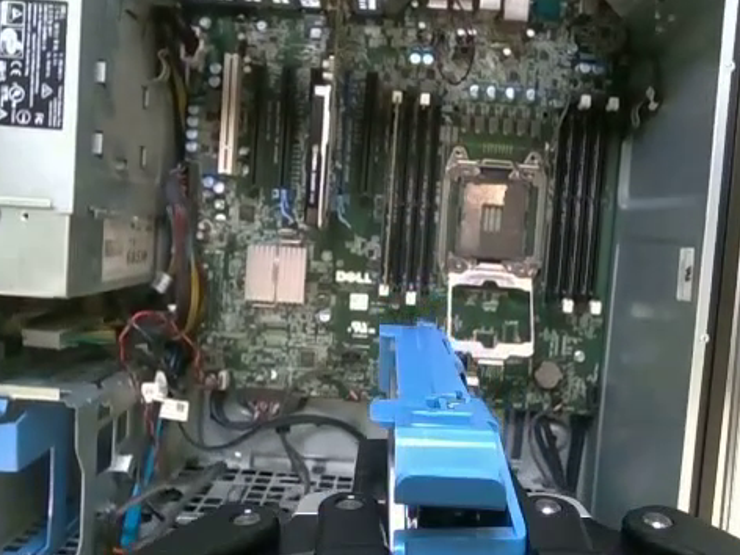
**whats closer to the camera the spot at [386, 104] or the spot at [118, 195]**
the spot at [118, 195]

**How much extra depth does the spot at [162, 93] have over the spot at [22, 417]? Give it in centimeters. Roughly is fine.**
9cm

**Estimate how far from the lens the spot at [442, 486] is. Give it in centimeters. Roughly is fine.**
11cm

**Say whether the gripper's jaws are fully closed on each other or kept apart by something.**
The jaws are kept apart by the object gripped between them.

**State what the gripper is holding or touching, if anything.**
The gripper is holding a blue plastic part.

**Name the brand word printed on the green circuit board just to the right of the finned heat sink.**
DELL

